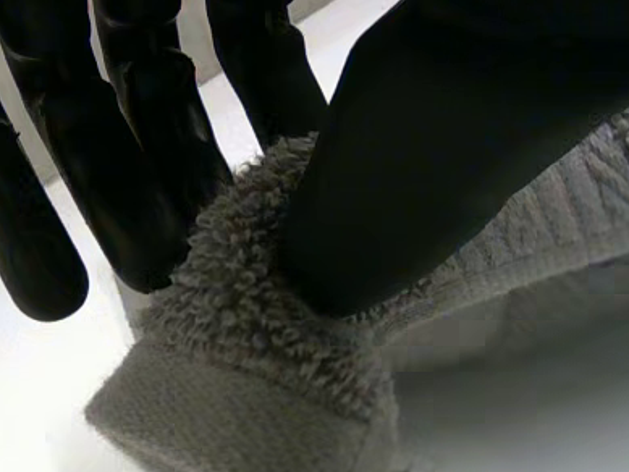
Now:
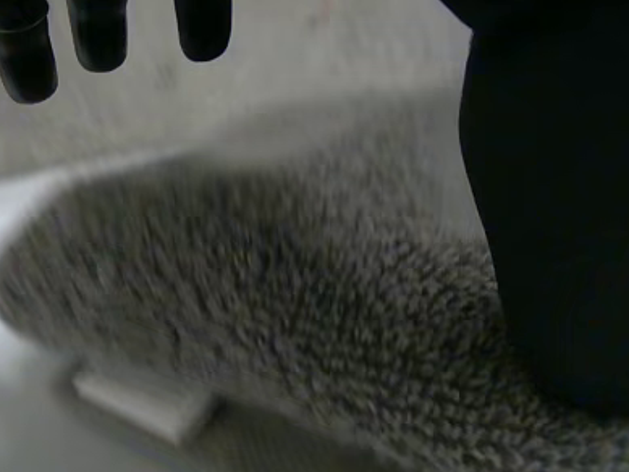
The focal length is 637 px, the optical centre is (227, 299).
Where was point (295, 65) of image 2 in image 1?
out of view
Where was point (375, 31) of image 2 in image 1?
out of view
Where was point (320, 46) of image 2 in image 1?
out of view
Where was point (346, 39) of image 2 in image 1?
out of view
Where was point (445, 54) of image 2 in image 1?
out of view
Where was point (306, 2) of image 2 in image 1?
out of view
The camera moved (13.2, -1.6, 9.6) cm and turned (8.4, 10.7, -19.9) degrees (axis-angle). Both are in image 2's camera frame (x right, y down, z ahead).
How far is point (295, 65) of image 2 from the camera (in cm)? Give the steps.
Match in image 1: out of view, so can't triangulate
Estimated depth ≈ 75.7 cm
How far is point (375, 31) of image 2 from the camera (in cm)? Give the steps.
Match in image 1: out of view, so can't triangulate
Estimated depth ≈ 80.3 cm
